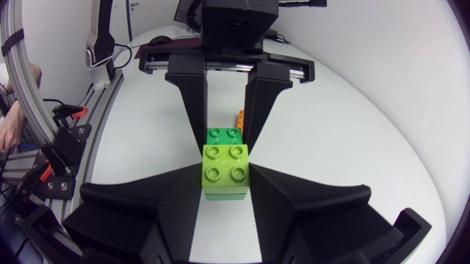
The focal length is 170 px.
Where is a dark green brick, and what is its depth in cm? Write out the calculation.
Position in the image: (223, 135)
Edges: (207, 136), (240, 136)
Size in the image = 240 - 207 = 33 px
Real size ~ 2.8 cm
Distance from the camera = focal length * real size / size in the image = 170 * 2.8 / 33 = 14.4 cm
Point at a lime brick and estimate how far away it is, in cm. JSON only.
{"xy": [225, 169], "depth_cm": 11.5}
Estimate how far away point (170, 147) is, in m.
0.279
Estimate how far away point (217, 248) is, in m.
0.164
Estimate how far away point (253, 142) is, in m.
0.142
